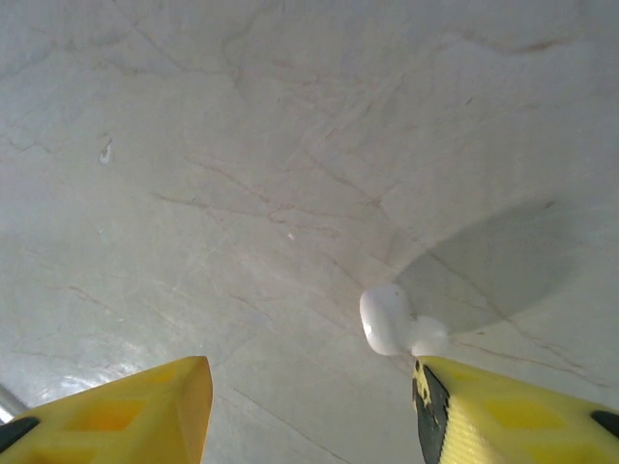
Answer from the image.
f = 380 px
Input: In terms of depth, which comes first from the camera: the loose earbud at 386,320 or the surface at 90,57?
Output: The loose earbud at 386,320
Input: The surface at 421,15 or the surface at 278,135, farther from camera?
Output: The surface at 278,135
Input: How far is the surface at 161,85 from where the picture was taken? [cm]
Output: 14.4 cm
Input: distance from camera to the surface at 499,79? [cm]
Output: 9.8 cm
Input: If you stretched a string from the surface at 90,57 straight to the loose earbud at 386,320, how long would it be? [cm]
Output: 15.8 cm
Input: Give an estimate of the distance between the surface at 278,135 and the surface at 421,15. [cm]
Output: 5.4 cm
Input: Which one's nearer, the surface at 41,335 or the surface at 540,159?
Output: The surface at 540,159
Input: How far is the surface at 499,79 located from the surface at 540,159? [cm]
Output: 2.3 cm
